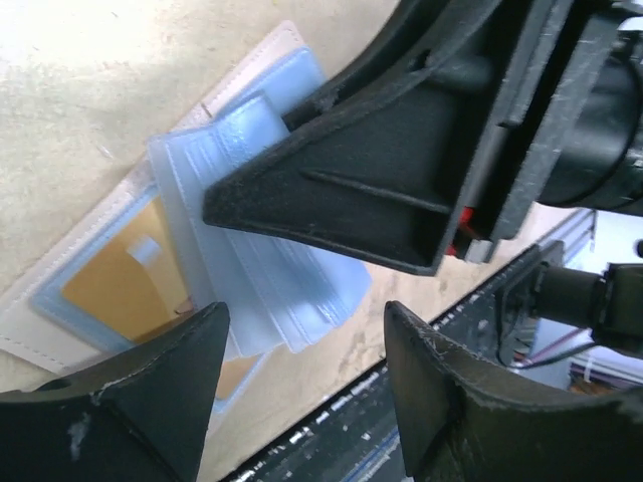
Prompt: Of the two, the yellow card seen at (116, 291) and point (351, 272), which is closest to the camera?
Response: The yellow card seen at (116, 291)

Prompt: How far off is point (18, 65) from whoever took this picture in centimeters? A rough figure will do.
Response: 11 cm

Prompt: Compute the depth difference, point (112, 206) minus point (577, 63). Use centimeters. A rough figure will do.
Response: 3 cm

